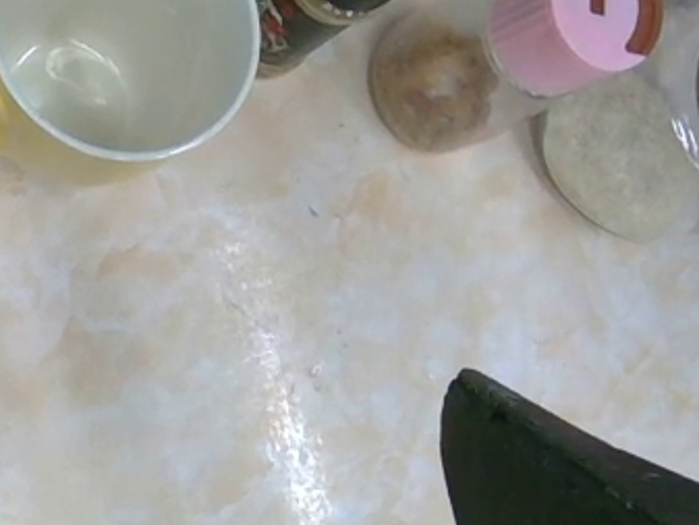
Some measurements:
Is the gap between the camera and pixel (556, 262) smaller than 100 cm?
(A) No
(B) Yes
B
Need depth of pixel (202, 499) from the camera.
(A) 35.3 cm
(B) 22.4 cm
A
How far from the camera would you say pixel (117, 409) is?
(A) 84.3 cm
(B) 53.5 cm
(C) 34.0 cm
C
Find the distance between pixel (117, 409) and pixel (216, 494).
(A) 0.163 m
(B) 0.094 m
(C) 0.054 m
C
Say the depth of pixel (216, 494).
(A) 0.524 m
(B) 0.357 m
B
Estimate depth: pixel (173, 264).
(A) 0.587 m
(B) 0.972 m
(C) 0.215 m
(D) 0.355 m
D
